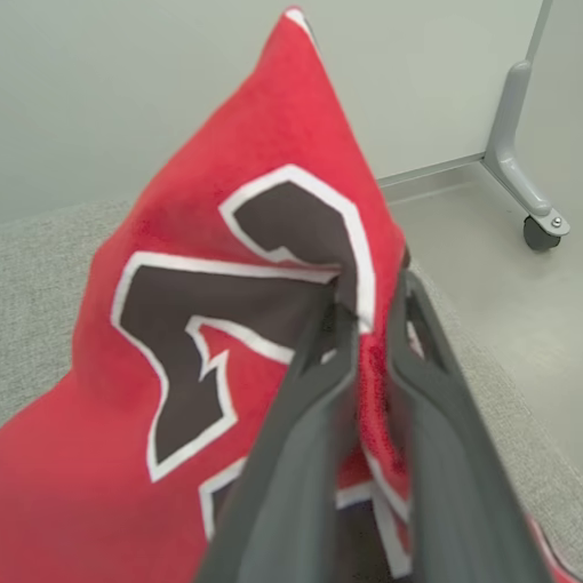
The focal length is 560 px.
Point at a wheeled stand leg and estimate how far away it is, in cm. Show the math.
Location: (546, 226)
Edges: (502, 93), (538, 250)
Size in pixels = sqrt((538 - 502)^2 + (250 - 93)^2) = 161 px
Real size ≈ 26.3 cm
Distance = focal length * real size / size in pixels = 560 * 26.3 / 161 = 91.5 cm
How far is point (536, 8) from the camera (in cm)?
81.9
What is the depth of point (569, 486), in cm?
28.4
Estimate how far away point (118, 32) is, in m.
0.573
